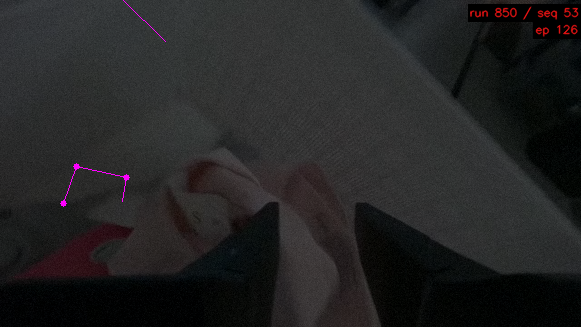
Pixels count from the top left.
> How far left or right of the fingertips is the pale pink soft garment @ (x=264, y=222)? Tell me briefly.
Should be 2.0 centimetres to the left.
